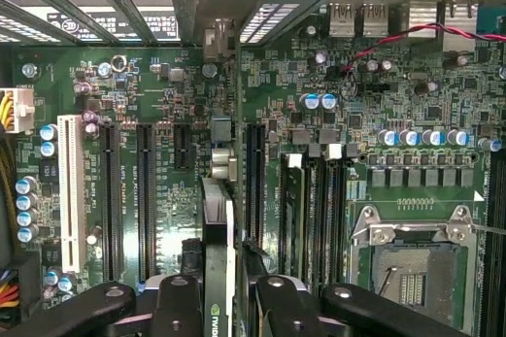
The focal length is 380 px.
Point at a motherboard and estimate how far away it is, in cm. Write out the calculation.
Pixel: (362, 171)
Opposite edges: (17, 156), (488, 187)
Size in pixels = sqrt((488 - 17)^2 + (187 - 156)^2) = 472 px
Real size: about 27.5 cm
Distance from the camera = focal length * real size / size in pixels = 380 * 27.5 / 472 = 22.1 cm
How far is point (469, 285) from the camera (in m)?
0.23
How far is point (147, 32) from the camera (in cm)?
18.1
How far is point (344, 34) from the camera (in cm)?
19.8
